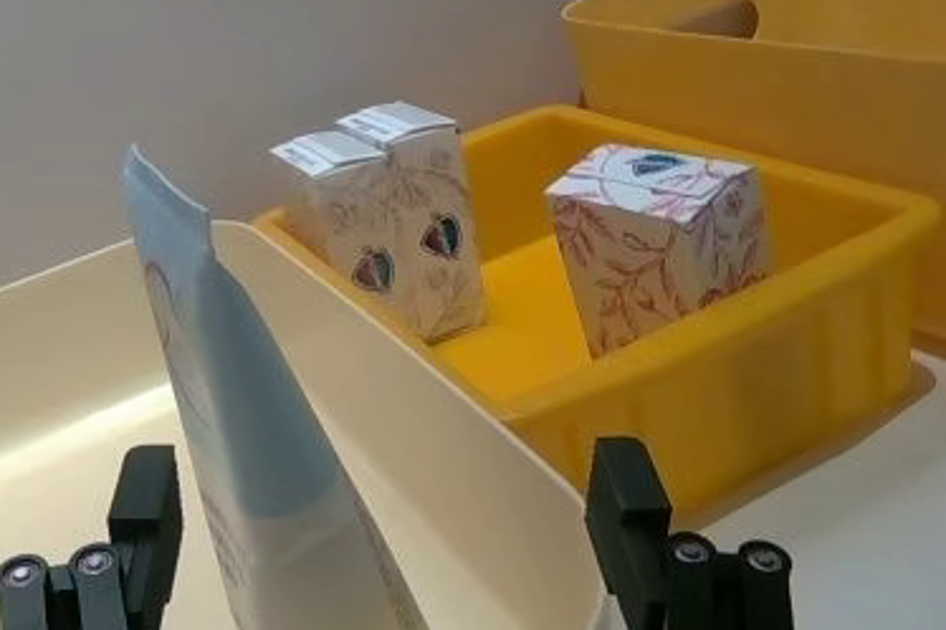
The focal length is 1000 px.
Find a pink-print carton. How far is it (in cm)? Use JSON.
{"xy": [661, 228], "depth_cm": 30.3}
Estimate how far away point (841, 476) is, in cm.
32.7
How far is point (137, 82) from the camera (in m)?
0.460
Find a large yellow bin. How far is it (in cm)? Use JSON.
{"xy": [896, 94], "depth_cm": 33.2}
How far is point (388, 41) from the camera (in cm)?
50.0
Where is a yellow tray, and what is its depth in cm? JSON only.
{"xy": [749, 380], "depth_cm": 31.2}
